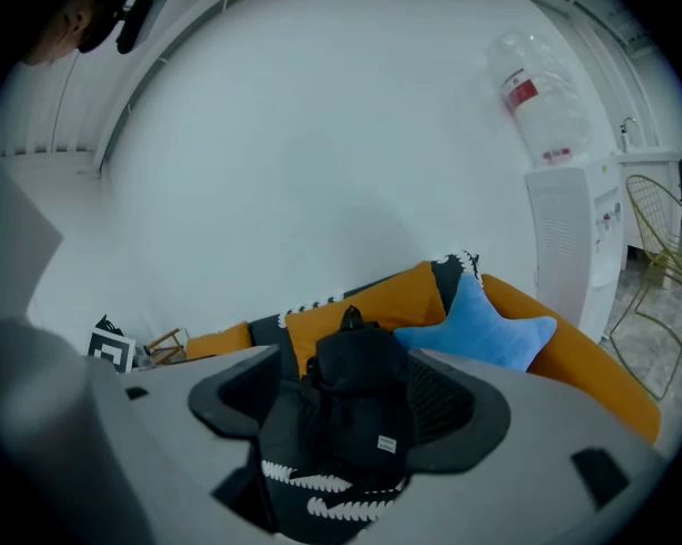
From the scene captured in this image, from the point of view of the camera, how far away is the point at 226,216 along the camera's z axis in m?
0.606

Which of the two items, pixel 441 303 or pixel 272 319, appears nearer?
pixel 441 303

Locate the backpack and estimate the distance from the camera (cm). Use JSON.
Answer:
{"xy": [349, 401], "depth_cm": 35.9}

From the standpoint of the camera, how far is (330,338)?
357 millimetres

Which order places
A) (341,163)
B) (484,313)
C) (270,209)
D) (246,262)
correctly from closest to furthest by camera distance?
(484,313) < (341,163) < (270,209) < (246,262)

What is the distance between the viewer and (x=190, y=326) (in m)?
0.859

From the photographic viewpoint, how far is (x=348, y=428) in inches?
13.08

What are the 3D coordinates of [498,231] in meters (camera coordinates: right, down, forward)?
(0.569, -0.148, 0.469)

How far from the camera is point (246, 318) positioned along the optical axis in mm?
744

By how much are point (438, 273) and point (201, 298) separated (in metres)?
1.108

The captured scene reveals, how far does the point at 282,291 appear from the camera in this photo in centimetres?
66.9

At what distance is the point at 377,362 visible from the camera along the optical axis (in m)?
0.294

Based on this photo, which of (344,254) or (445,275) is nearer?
(445,275)

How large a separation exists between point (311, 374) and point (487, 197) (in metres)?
0.794

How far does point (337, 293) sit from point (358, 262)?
0.146 meters

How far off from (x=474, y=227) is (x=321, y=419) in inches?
29.36

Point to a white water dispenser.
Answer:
[568, 233]

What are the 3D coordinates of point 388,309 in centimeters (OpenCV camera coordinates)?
(12.6, 10.0, 44.1)

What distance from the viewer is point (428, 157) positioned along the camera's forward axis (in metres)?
0.445
